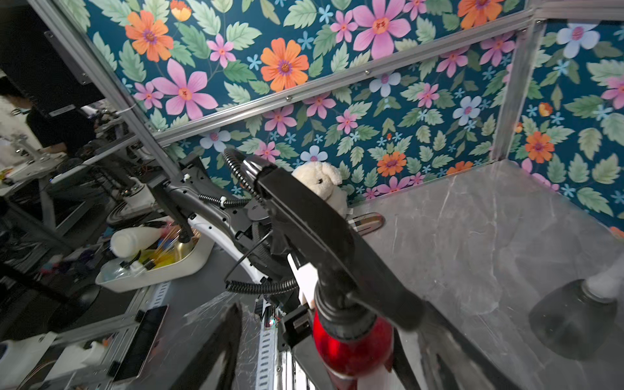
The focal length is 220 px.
### Looking at this photo, what's the depth of pixel (121, 307)? Reply in plain English.
The camera is 706 mm from pixel (121, 307).

### Which lies at a shorter distance from the camera: pixel (305, 31) or pixel (215, 163)? Reply in plain English.
Pixel (305, 31) is the nearer one.

### Give the 3D distance separating pixel (105, 52) and pixel (289, 159). Reply in plain English.
Around 467 mm, point to point.

### How much distance lies between pixel (533, 266) and pixel (305, 31), point to point? Reply in plain English.
Close to 715 mm.

### Can you tell how far pixel (533, 266) is from the camera? Reply in plain English.
That's 488 mm.

### Report the depth value at pixel (289, 159). Reply in plain English.
Looks like 683 mm.

